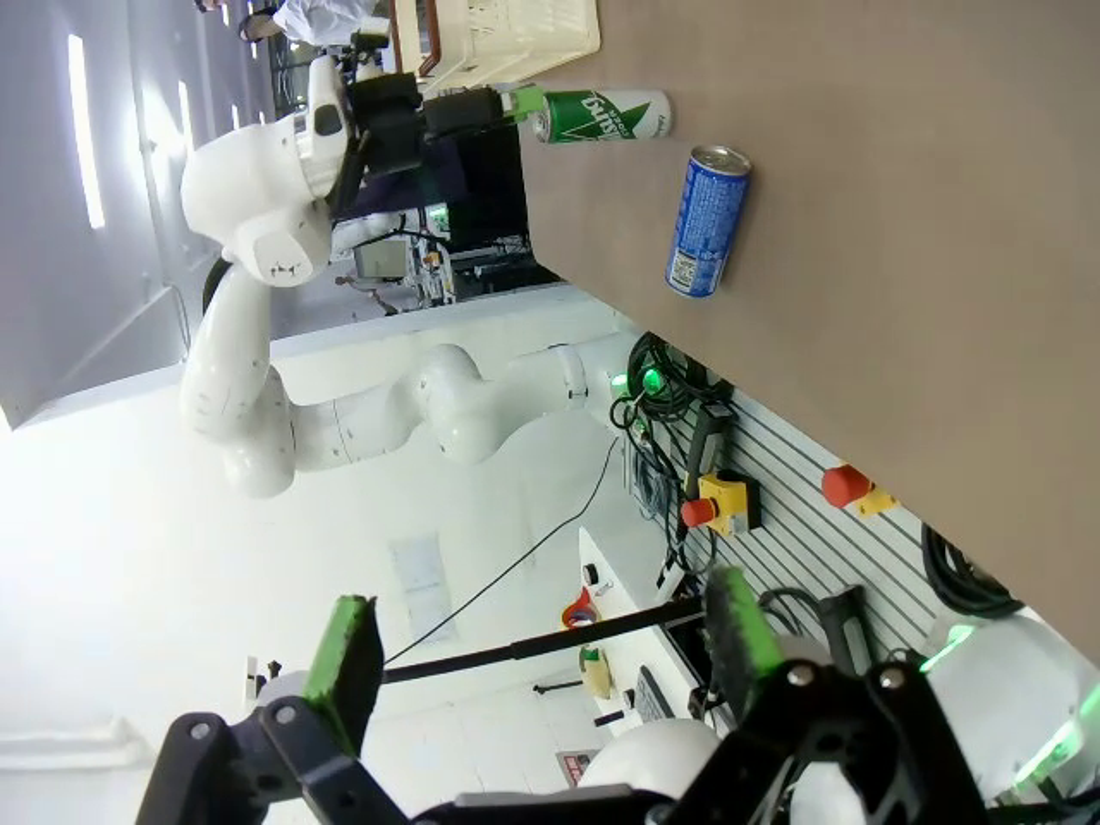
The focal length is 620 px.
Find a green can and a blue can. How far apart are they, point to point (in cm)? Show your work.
Green can: pixel (597, 116), depth ≈ 53.2 cm
Blue can: pixel (705, 217), depth ≈ 48.9 cm
Offset in the image plane ≈ 14.4 cm
Depth offset = 53.2 - 48.9 = 4.3 cm
Straight-line distance = √(offset in the image plane² + depth offset²) = √(14.4² + 4.3²) = 15.0 cm
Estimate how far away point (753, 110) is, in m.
0.442
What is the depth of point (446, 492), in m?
2.127
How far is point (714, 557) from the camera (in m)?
0.992
